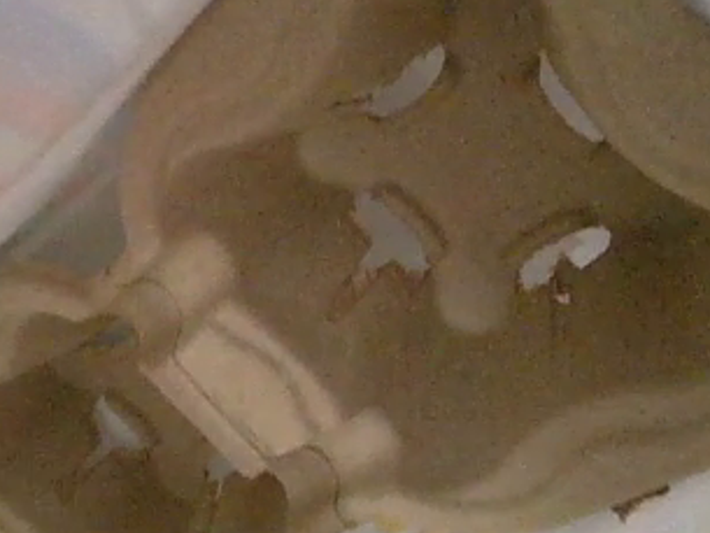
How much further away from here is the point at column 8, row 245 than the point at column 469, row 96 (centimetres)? 2.7
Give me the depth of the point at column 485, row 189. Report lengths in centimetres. 9.8
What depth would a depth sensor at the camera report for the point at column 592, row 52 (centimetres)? 9.3
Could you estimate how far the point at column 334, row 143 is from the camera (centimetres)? 9.7
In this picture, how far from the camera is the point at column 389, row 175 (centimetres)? 9.7
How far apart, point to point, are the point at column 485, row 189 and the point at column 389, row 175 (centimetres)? 1.0
